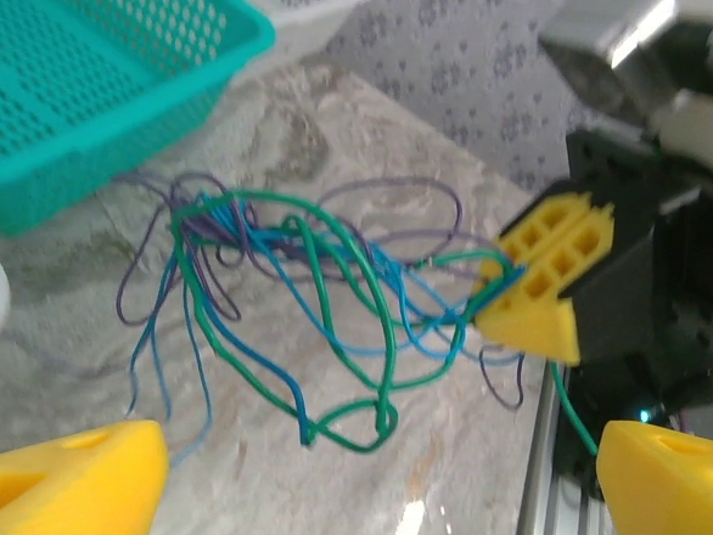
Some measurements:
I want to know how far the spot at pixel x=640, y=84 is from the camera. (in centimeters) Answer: 13.8 centimeters.
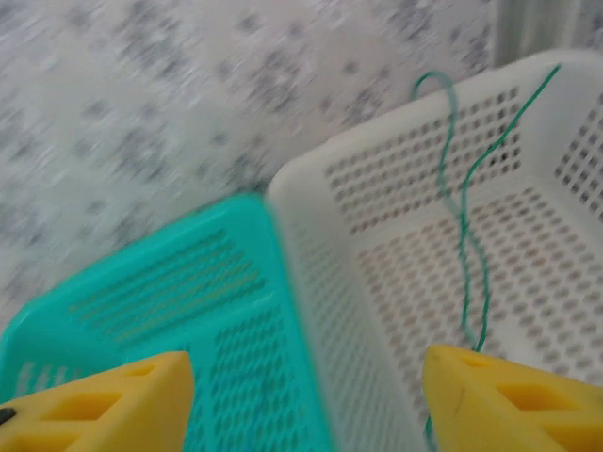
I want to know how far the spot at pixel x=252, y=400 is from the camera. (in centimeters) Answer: 30.3 centimeters.
